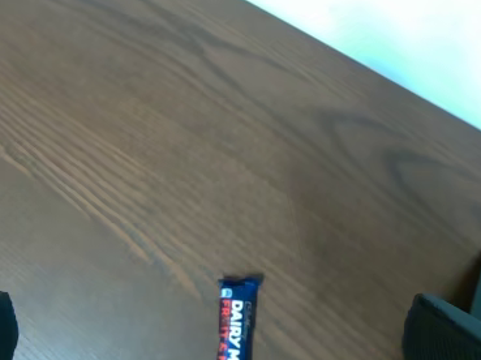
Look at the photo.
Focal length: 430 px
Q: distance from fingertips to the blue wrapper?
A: 31.4 cm
